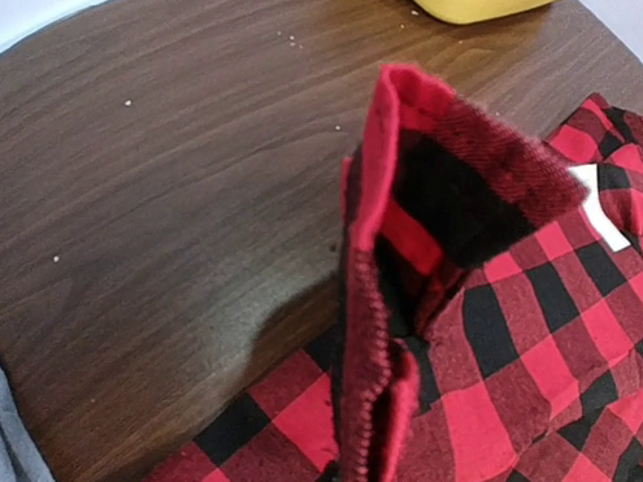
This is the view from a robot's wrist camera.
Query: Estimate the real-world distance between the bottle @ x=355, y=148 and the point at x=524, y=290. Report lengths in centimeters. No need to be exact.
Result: I don't see a bottle.
